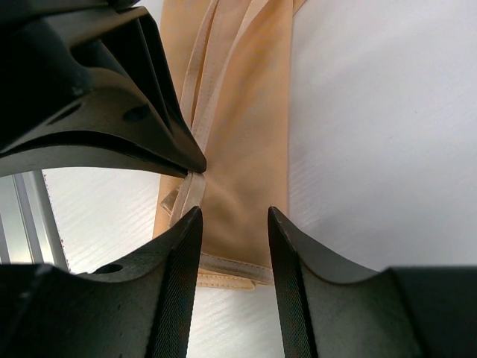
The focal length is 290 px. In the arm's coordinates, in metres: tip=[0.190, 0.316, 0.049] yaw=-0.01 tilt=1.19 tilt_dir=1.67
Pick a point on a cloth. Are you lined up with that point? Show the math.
Cloth: at (227, 48)
Where the gripper would land, going straight down: (234, 213)
Offset right in the image ≈ -0.010 m
Offset up in the image ≈ 0.116 m
Image right, in the arm's axes = (cos(yaw), sin(yaw)) = (cos(-0.01), sin(-0.01)) = (1.000, -0.010)
Image up, in the arm's axes = (-sin(yaw), cos(yaw)) = (0.010, 1.000)
Move = offset right × image right + offset up × image up = -0.010 × (1.000, -0.010) + 0.116 × (0.010, 1.000) = (-0.009, 0.116) m
Goal = tip + move = (0.190, 0.316) + (-0.009, 0.116) = (0.181, 0.432) m
Length of the move = √((-0.009)² + 0.116²) = 0.116 m
Lined up (within 0.02 m)? 0.116 ≥ 0.02, so no
